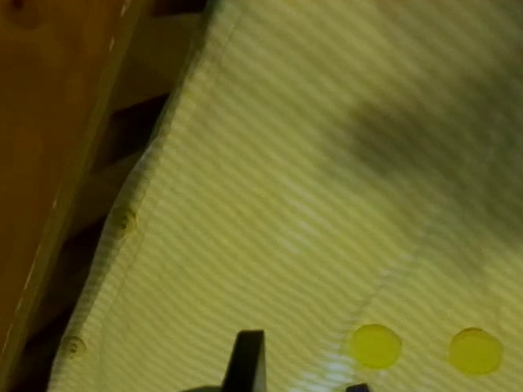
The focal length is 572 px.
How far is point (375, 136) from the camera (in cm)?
30.3
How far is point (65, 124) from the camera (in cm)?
22.5
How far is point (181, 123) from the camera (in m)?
0.323
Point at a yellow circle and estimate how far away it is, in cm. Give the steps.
Position in the image: (375, 346)
Edges: (347, 344), (402, 349)
Span in the image = √((402 − 347)² + (349 − 344)²) = 55 px
Real span ≈ 3.5 cm
Depth = focal length × real span ÷ span in the image = 572 × 3.5 ÷ 55 = 36.4 cm
